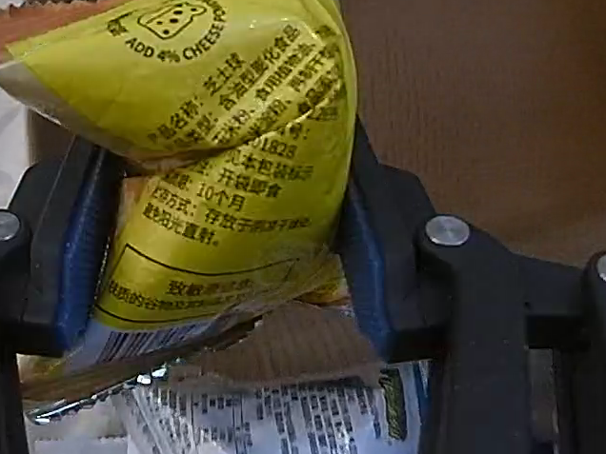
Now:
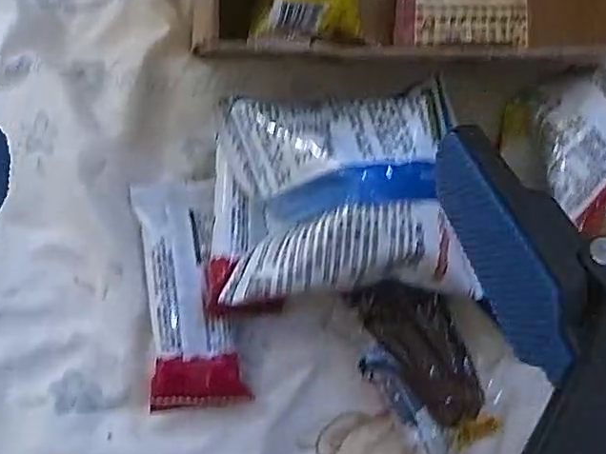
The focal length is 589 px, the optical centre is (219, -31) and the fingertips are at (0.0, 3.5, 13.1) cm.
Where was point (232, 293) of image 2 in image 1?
out of view
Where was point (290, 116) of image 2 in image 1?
[200, 410]
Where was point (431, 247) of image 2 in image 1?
out of view
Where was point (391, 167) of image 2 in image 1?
out of view
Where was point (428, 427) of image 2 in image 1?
out of view
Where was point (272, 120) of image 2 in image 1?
[177, 414]
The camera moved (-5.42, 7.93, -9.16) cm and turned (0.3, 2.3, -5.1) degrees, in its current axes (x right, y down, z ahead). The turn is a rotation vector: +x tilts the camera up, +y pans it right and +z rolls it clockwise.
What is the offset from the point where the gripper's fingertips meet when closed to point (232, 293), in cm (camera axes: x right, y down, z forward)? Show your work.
In image 1: out of view, so can't triangulate
Depth ≈ 20.3 cm
Right of the camera ≈ 0.5 cm
Down from the camera ≈ 12.6 cm
From the fingertips = (right, down, depth) − fingertips = (0.5, 12.6, 20.3) − (0.0, 3.5, 13.1) = (0.5, 9.1, 7.2) cm
If I closed now, would that point be between the fingertips? no
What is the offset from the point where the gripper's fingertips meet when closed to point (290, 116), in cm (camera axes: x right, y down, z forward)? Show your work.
In image 1: (200, 410)
Lens distortion: too large to triangulate
Depth ≈ 23.9 cm
Right of the camera = (x − centre x) × depth ÷ focal length = (290 − 219) × 23.9 ÷ 589 = 2.9 cm
Down from the camera = (y − centre y) × depth ÷ focal length = (116 − (-31)) × 23.9 ÷ 589 = 6.0 cm
From the fingertips = (right, down, depth) − fingertips = (2.9, 6.0, 23.9) − (0.0, 3.5, 13.1) = (2.9, 2.5, 10.8) cm
If I closed now, would that point be between the fingertips? no
